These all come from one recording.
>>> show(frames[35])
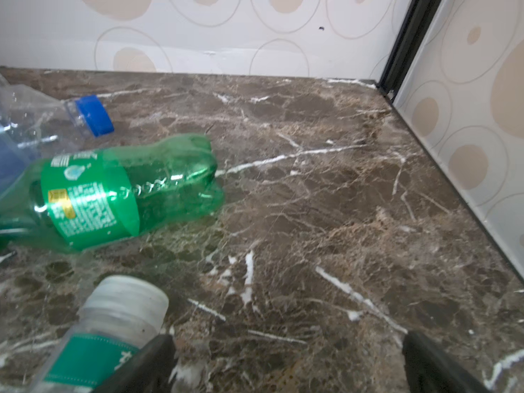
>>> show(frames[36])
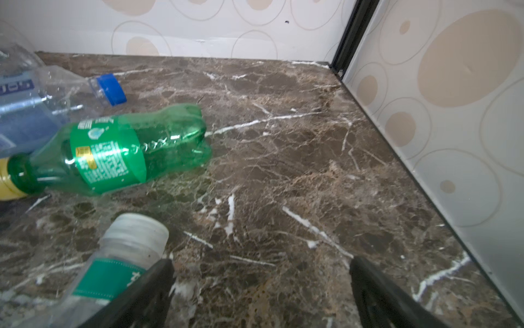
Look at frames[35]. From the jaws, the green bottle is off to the left as seen in the photo.
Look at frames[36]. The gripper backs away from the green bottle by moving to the right.
